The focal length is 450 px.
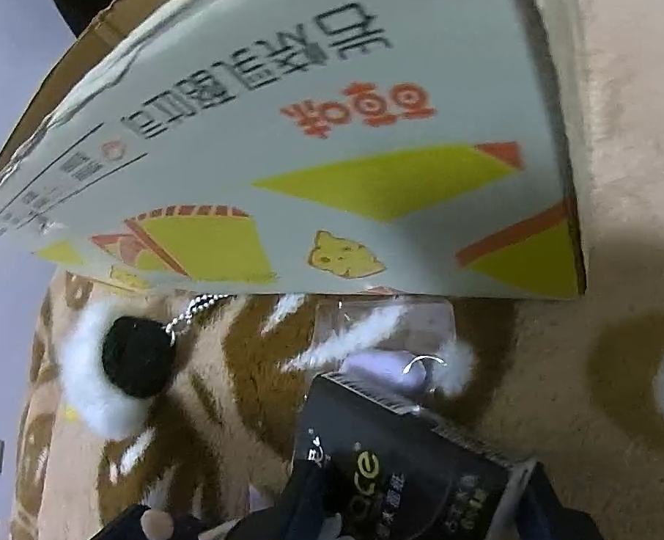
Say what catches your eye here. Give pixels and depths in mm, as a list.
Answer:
- black tissue pack [414, 501]: 96 mm

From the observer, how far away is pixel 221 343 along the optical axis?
19.0cm

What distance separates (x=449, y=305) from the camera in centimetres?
13.9

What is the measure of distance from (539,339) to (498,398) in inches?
0.85

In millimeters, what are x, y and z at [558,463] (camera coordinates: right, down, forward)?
(61, 52, 105)

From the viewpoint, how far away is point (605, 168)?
0.132 meters

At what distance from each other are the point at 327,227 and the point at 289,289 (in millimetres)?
58

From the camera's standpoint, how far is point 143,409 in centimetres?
18.1

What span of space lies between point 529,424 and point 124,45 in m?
0.131

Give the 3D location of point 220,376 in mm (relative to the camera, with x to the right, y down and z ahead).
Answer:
(-48, 43, 184)

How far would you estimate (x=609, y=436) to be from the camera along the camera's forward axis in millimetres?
100

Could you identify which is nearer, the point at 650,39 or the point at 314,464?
the point at 314,464

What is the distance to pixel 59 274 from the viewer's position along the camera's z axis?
15.27 inches

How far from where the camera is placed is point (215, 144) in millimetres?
86

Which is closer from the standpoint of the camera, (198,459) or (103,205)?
(103,205)

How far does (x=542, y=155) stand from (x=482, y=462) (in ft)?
0.216

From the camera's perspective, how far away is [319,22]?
0.179ft

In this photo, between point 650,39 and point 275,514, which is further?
point 650,39
